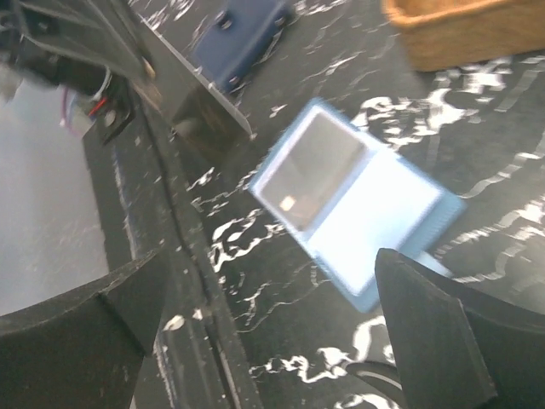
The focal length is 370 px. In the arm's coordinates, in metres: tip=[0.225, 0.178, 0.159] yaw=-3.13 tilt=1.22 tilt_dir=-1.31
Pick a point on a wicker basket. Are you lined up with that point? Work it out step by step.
Wicker basket: at (458, 31)
Where the gripper would land if lowered vertically: (376, 277)
Gap right in the image ≈ 0.081 m
Gap up in the image ≈ 0.141 m
Image right, in the arm's axes = (cos(yaw), sin(yaw)) = (cos(-3.13), sin(-3.13)) = (-1.000, -0.012)
Image up, in the arm's axes = (-sin(yaw), cos(yaw)) = (0.012, -1.000)
Move = gap right × image right + gap up × image up = 0.081 × (-1.000, -0.012) + 0.141 × (0.012, -1.000) = (-0.079, -0.142) m
Target = tip + move = (0.225, 0.178) + (-0.079, -0.142) = (0.146, 0.036) m
Length of the move = √((-0.079)² + (-0.142)²) = 0.162 m
Lined up (within 0.02 m)? 0.162 ≥ 0.02, so no
